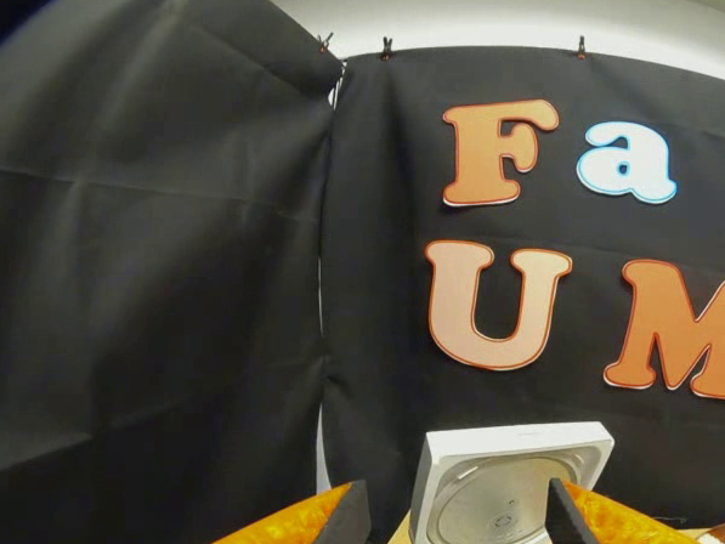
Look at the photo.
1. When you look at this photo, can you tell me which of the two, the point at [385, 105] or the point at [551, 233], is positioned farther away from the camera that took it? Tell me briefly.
That would be the point at [385, 105].
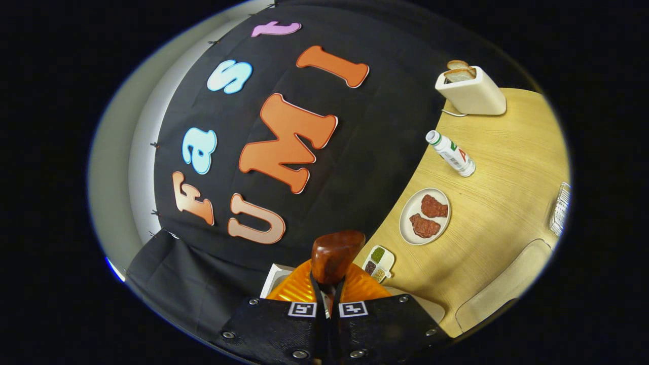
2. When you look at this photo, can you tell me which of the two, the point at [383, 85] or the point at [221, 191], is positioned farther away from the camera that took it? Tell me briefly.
That would be the point at [221, 191].
